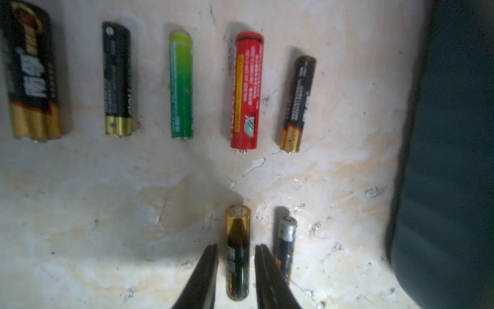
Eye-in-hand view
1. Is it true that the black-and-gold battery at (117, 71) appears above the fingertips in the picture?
Yes.
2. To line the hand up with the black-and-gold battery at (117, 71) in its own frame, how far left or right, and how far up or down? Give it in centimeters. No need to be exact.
The in-plane displacement from the gripper axis to the black-and-gold battery at (117, 71) amounts to 5 cm to the left and 8 cm up.
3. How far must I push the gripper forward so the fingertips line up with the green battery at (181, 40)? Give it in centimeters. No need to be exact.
Around 2 cm forward.
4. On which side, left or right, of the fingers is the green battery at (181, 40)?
Left, no doubt.
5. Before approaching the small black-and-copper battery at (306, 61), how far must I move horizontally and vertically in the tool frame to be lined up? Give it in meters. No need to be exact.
Move 0.03 m to the right and 0.09 m up.
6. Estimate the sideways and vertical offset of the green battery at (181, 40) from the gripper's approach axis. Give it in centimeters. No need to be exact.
The alignment correction needed for the green battery at (181, 40) in gripper coordinates is 3 cm to the left and 10 cm up.
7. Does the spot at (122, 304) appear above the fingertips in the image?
No.
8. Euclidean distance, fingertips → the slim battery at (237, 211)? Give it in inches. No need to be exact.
Estimated at 1 in.
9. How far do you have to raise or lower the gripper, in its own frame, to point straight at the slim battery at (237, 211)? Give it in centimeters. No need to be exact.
The TCP, moving up or down in gripper coordinates to center on the slim battery at (237, 211), needs to go 2 cm up.
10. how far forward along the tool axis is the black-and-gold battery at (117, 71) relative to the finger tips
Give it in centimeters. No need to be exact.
Around 2 cm forward.
